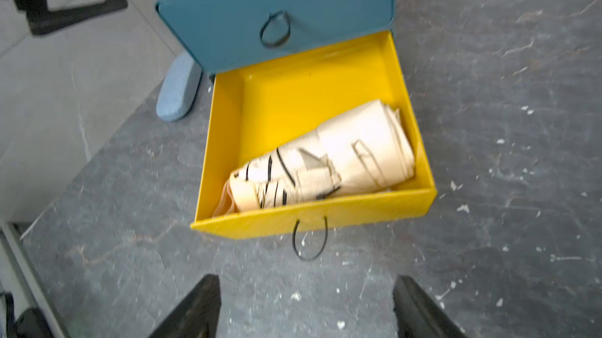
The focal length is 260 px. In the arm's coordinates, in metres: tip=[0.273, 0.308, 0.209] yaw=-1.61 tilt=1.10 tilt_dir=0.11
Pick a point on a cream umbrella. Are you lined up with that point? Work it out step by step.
Cream umbrella: pixel (334, 157)
Going straight down, the gripper lands at: (371, 317)
Error right in the picture ≈ -0.007 m
Error up in the picture ≈ 0.097 m
Picture right, in the arm's axes = (cos(yaw), sin(yaw)) = (cos(-1.61), sin(-1.61)) = (-0.039, -0.999)
Picture up, in the arm's axes = (-sin(yaw), cos(yaw)) = (0.999, -0.039)
Move = error right · picture right + error up · picture up = -0.007 · (-0.039, -0.999) + 0.097 · (0.999, -0.039) = (0.097, 0.003) m
Goal = tip + move = (0.273, 0.308) + (0.097, 0.003) = (0.370, 0.311) m
Distance to move = √(0.097² + 0.003²) = 0.097 m
Lined up (within 0.02 m)? 0.097 ≥ 0.02, so no
